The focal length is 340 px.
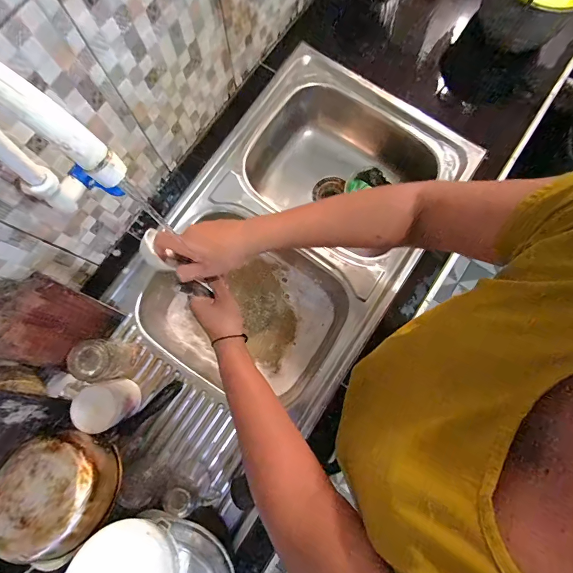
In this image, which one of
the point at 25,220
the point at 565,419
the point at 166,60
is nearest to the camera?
the point at 565,419

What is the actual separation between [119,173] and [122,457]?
53.8 cm

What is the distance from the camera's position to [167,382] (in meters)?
0.662

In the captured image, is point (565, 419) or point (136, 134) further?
point (136, 134)

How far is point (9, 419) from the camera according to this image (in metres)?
0.556

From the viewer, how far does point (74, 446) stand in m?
0.529

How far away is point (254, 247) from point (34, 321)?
40.0 cm

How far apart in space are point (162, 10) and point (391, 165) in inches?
24.25

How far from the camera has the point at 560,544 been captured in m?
0.170

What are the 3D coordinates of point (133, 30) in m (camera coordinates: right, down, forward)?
(-0.212, -0.355, 0.465)

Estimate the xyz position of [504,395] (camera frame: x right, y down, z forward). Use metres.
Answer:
(0.155, 0.077, 0.239)

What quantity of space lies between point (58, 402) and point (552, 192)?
0.766 m

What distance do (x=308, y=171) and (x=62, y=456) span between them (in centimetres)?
81.7

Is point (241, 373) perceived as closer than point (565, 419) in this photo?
No

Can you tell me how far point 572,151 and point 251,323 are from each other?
1.222 meters

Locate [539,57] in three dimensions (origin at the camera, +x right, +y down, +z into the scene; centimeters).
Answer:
(65.2, -58.9, 86.5)

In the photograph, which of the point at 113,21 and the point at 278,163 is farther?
the point at 278,163

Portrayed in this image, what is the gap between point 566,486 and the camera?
0.609 feet

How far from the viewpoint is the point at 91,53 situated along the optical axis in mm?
434

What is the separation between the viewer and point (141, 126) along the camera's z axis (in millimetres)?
585

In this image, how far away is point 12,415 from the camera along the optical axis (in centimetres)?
55.6

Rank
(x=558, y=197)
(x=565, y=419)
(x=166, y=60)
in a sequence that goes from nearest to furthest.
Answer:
(x=565, y=419) → (x=558, y=197) → (x=166, y=60)

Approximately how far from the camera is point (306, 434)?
654 millimetres
